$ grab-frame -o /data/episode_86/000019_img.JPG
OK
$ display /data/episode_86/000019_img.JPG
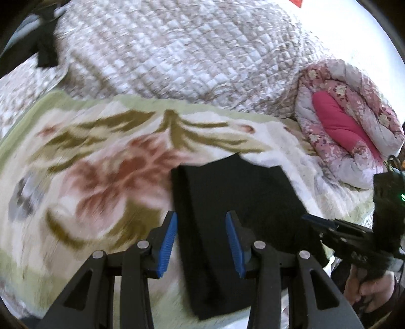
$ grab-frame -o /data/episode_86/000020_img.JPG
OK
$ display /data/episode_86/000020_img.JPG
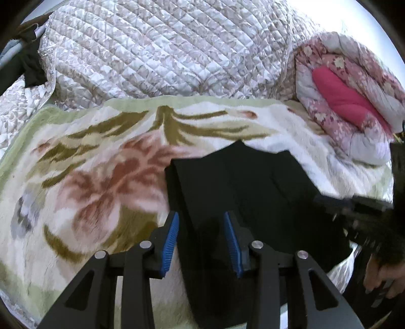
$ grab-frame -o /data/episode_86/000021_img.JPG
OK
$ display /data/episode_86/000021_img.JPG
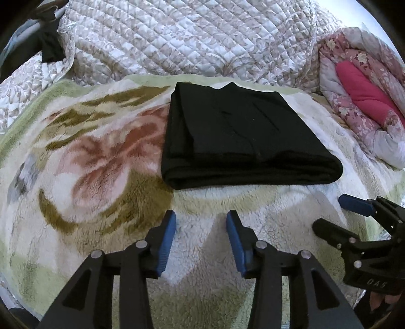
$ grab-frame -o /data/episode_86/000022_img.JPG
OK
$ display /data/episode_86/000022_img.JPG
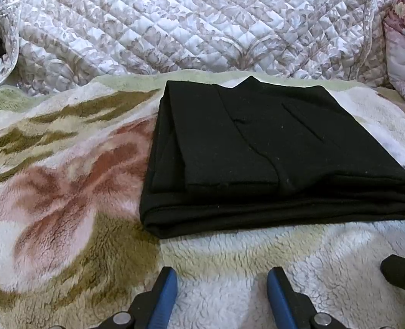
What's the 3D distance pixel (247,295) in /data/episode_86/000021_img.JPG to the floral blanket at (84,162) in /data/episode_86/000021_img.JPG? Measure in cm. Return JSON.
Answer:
{"value_cm": 22.6}
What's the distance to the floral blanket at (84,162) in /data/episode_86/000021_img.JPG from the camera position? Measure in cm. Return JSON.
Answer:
{"value_cm": 16.2}
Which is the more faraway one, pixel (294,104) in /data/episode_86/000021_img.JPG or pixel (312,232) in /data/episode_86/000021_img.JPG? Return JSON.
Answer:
{"value": "pixel (294,104) in /data/episode_86/000021_img.JPG"}
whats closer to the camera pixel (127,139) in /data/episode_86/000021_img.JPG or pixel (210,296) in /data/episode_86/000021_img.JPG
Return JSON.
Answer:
{"value": "pixel (210,296) in /data/episode_86/000021_img.JPG"}
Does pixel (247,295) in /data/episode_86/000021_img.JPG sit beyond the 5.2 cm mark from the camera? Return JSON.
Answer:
{"value": true}
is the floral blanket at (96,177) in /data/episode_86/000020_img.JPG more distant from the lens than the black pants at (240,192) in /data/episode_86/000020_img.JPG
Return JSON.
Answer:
{"value": true}
